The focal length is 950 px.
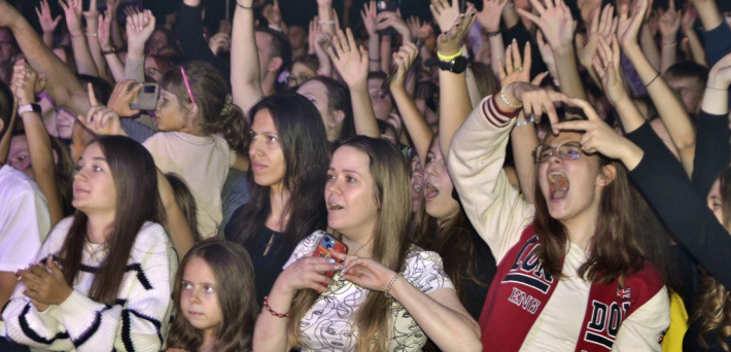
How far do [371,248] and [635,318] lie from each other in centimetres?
84

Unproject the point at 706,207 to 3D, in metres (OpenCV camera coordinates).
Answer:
(0.93, 0.09, 2.55)

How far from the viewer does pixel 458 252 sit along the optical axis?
324cm

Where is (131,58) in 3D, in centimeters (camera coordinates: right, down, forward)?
(-113, -57, 468)

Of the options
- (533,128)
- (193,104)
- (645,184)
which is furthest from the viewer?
(193,104)

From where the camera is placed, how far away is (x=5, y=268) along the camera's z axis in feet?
12.6

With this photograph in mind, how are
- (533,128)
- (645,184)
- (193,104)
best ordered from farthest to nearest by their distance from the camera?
(193,104) → (533,128) → (645,184)

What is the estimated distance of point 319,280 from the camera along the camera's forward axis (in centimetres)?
268

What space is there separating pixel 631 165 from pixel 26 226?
2464 mm

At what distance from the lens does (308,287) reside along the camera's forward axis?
2723 millimetres

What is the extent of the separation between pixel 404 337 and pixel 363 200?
45 centimetres

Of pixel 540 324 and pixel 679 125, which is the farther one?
pixel 679 125

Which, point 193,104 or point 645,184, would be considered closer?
point 645,184

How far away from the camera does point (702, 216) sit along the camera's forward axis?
2523mm

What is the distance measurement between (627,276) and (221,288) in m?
1.44

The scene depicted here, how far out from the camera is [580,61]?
4.44m

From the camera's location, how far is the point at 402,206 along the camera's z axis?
303 centimetres

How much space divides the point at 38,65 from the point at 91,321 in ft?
5.82

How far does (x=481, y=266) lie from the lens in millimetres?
3214

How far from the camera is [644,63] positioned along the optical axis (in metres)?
3.23

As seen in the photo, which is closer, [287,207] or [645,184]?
[645,184]

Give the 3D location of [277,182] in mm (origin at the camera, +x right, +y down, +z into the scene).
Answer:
(-343, 27, 3738)

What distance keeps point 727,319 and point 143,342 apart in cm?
194
